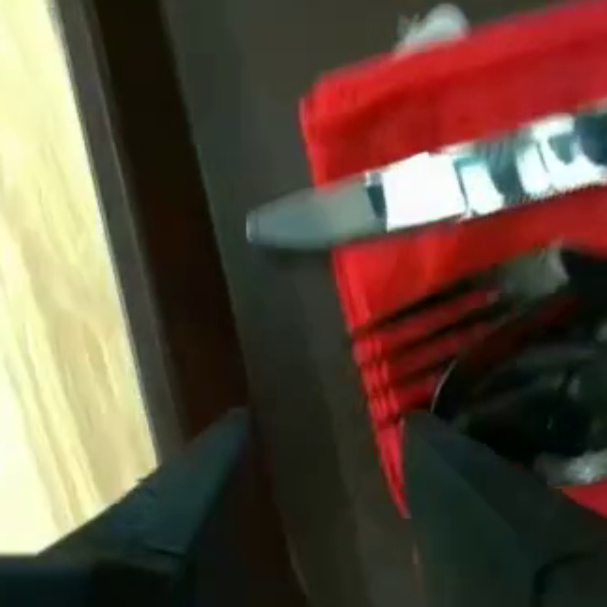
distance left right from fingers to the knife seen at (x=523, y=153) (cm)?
4 centimeters right
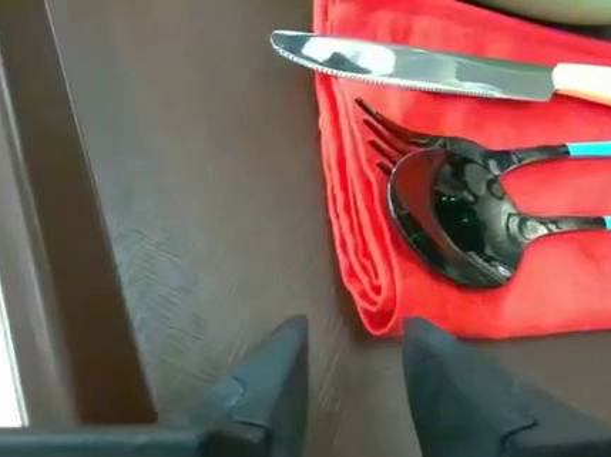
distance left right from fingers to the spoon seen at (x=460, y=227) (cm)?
3 centimeters right
